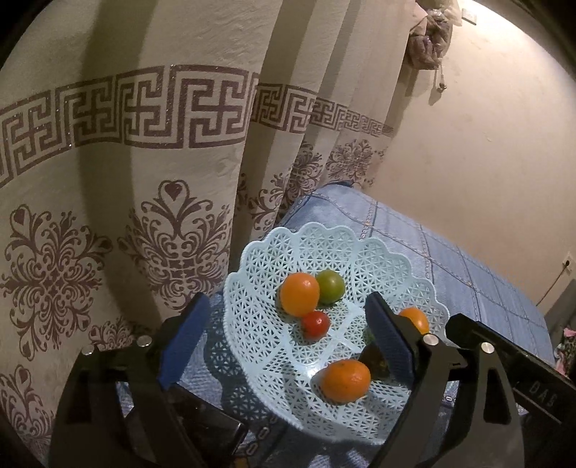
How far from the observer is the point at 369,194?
1.114 m

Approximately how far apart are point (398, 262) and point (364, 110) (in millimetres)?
465

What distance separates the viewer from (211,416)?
0.111 meters

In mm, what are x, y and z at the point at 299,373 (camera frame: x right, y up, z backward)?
(11, -114, -160)

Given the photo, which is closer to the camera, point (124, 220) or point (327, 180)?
point (124, 220)

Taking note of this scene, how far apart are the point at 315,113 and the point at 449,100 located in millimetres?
934

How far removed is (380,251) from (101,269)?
30.7 centimetres

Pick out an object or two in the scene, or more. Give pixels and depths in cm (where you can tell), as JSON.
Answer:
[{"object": "wall socket", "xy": [568, 259]}, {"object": "pale blue lattice basket", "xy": [251, 324], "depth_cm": 16.7}, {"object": "cream patterned curtain", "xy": [143, 179], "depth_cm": 11.7}]

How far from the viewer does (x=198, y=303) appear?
0.097 meters

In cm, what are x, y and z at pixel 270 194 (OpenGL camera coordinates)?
(-1.8, 4.7, -25.1)

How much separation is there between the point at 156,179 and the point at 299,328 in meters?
0.172

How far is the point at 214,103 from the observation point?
10.4 cm

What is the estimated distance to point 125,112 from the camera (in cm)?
9.4

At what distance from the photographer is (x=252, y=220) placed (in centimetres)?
26.8

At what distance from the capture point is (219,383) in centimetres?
13.5

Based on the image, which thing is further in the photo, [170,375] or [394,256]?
[394,256]

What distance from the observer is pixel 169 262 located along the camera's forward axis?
0.515ft

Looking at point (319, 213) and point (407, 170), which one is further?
point (407, 170)
